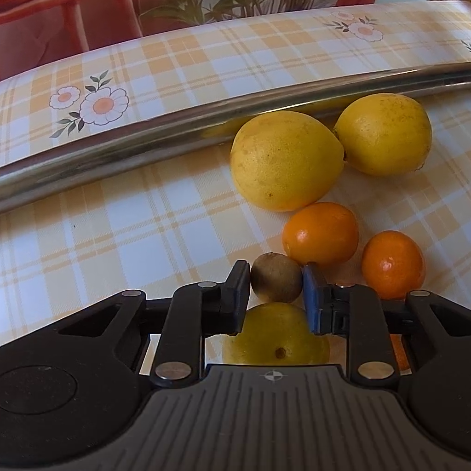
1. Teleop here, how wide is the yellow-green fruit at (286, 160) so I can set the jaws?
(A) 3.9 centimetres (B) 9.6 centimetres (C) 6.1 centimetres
C
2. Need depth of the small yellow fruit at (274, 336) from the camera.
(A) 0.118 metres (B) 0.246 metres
A
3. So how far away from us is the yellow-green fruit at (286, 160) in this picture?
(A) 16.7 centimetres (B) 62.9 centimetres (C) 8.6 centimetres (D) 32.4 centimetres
A
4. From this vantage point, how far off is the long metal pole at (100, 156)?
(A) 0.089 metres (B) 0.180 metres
B
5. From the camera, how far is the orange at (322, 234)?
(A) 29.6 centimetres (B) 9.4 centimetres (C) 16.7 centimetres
C
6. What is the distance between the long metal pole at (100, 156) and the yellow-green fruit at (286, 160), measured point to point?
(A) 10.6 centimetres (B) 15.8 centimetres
A
